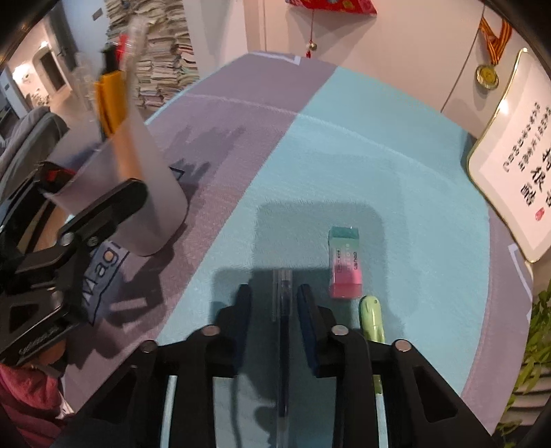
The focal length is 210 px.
hey which is further back, pixel (325, 387) or pixel (143, 247) Answer: pixel (143, 247)
hey which is further back, pixel (399, 225) or pixel (346, 272) Answer: pixel (399, 225)
what is the distance from camera to pixel (192, 61) minus the distance to pixel (364, 246)
In cm, please. Answer: 47.2 cm
